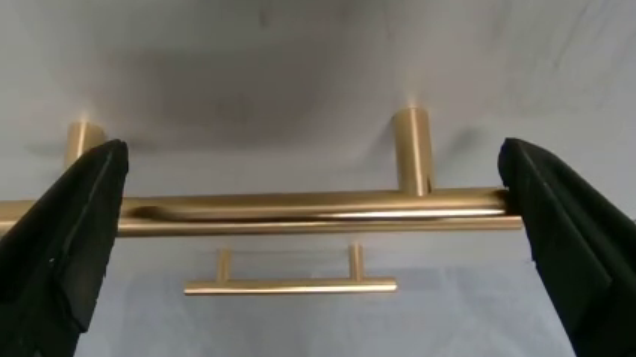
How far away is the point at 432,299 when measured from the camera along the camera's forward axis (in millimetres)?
511

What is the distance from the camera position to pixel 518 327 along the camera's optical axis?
1.657 ft

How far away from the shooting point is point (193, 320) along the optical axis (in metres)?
0.515

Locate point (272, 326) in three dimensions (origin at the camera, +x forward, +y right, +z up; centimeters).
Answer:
(51.0, -4.8, -15.4)

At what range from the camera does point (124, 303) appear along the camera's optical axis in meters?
0.521

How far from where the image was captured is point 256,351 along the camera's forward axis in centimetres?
50.6

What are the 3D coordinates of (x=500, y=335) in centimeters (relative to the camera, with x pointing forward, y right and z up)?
(50.4, 18.1, -15.6)

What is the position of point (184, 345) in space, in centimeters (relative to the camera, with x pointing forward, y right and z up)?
(51.0, -14.2, -17.7)

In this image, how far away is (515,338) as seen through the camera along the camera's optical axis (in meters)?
0.504

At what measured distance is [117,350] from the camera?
511 millimetres

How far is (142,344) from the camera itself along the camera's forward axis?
1.677 feet

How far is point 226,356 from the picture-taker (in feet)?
1.661
